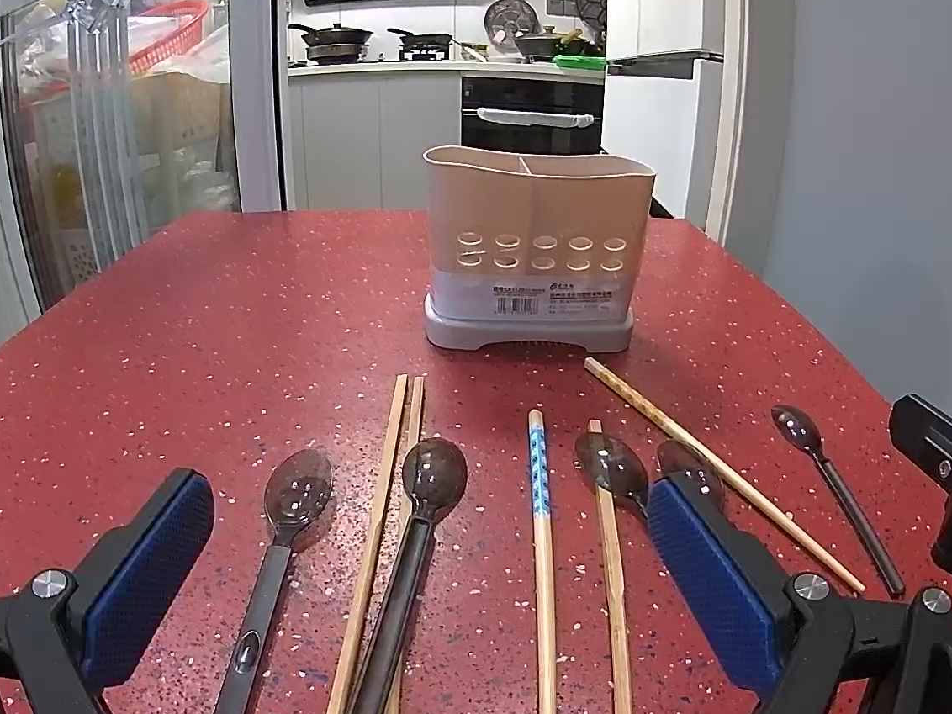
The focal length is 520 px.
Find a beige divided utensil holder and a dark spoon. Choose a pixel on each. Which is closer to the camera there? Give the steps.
Beige divided utensil holder: at (536, 240), depth ≈ 32.7 cm
Dark spoon: at (793, 423), depth ≈ 27.3 cm
Compare the depths: 27.3 < 32.7
Answer: dark spoon
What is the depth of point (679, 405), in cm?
30.3
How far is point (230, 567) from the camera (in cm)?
19.8
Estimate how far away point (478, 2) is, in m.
2.164
